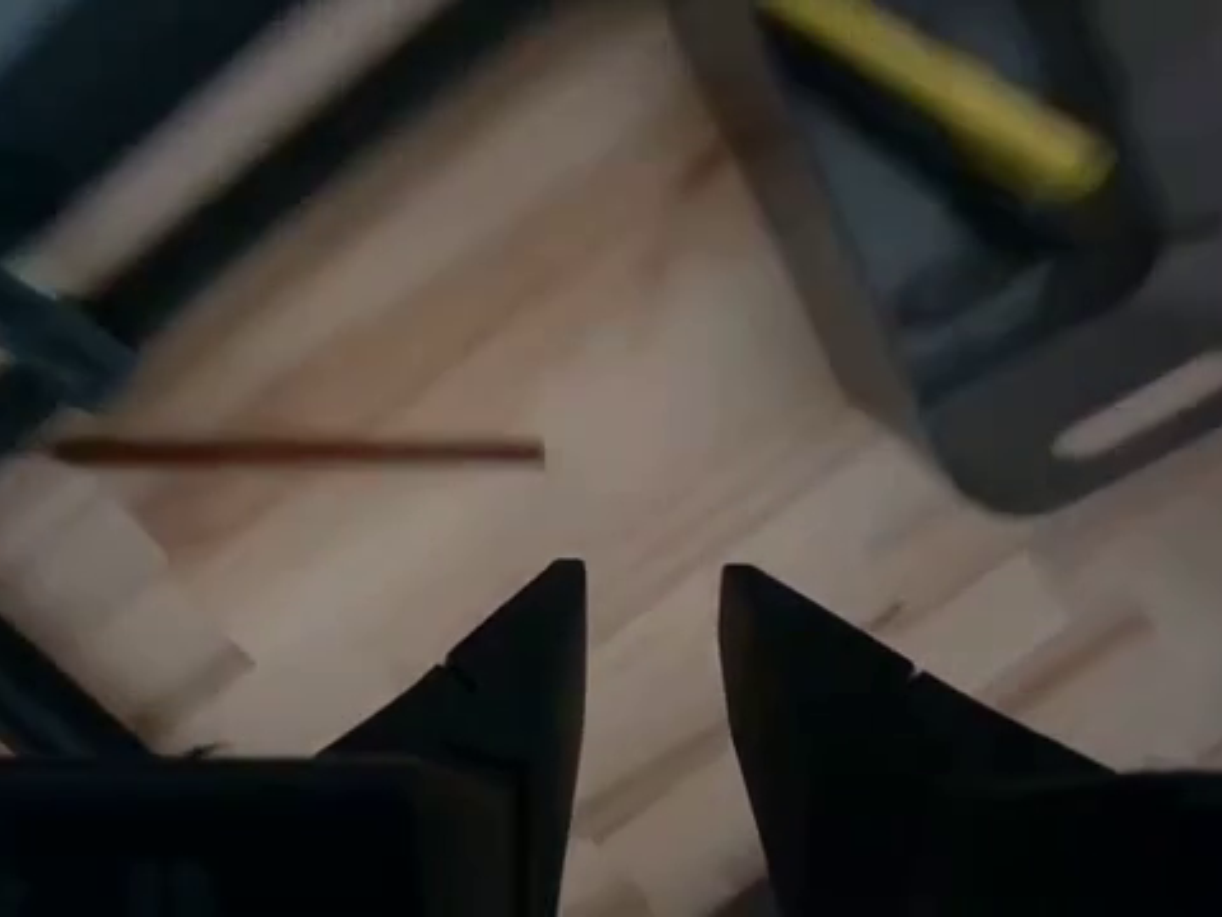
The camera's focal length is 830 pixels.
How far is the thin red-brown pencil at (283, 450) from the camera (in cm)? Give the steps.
True size ≈ 16.9 cm
Edge pixels: (39, 450), (543, 450)
Size in pixels = 543 - 39 = 504 px
Depth = focal length * true size / size in pixels = 830 * 16.9 / 504 = 27.8 cm
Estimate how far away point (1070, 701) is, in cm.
33.2
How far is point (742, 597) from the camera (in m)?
0.10
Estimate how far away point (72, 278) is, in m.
0.25
